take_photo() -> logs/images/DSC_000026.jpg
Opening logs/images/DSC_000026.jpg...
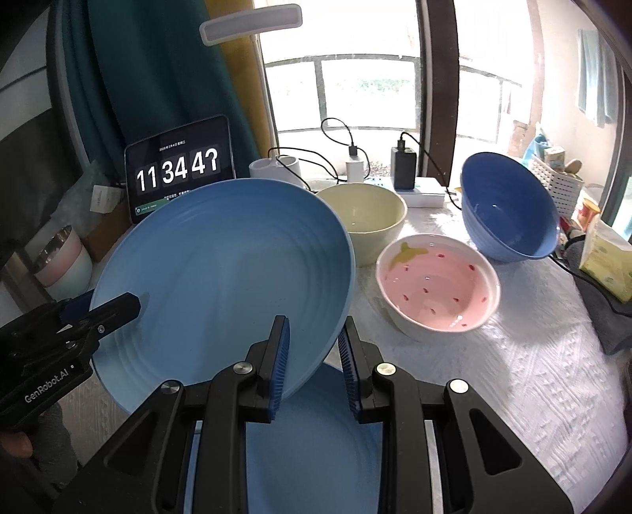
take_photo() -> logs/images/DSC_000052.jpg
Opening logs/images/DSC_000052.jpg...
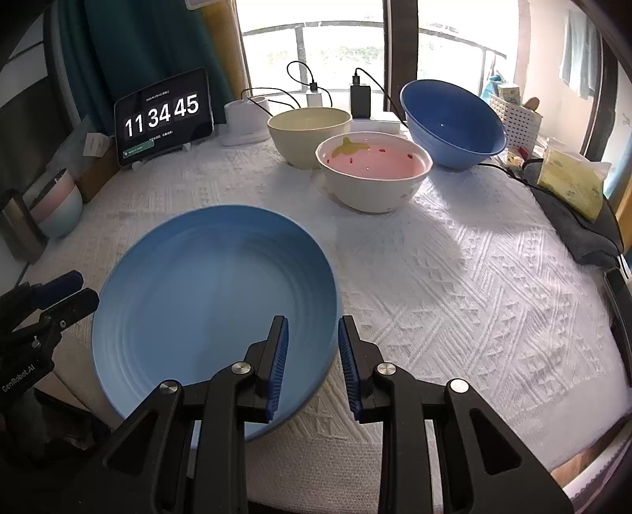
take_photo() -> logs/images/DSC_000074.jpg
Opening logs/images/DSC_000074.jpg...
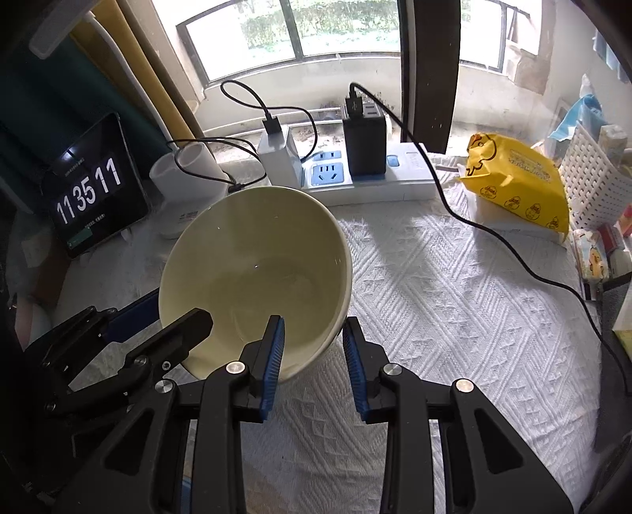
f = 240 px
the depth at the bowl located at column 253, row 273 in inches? 7.0
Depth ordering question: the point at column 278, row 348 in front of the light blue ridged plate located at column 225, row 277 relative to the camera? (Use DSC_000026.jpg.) yes
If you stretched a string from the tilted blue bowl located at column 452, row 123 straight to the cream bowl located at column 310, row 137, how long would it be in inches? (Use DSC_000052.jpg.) 9.4
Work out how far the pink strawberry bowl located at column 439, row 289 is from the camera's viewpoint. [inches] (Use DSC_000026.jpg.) 9.3
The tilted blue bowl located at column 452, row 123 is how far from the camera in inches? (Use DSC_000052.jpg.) 11.7
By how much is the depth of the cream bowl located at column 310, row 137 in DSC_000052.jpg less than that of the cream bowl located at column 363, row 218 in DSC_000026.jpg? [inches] 2.4
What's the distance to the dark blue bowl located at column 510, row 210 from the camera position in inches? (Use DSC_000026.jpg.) 10.4
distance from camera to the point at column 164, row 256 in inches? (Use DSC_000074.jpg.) 10.4
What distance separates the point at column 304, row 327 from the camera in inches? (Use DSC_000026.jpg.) 4.8
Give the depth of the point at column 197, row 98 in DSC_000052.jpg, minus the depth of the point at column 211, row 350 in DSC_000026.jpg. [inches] 10.4
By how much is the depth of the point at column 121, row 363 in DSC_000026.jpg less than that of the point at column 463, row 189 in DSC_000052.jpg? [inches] 6.5
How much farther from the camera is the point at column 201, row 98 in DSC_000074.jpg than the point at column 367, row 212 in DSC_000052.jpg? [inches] 46.2
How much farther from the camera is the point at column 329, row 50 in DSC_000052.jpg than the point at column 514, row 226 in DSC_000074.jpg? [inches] 45.9
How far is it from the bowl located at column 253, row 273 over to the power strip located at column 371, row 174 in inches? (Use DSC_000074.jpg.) 5.8
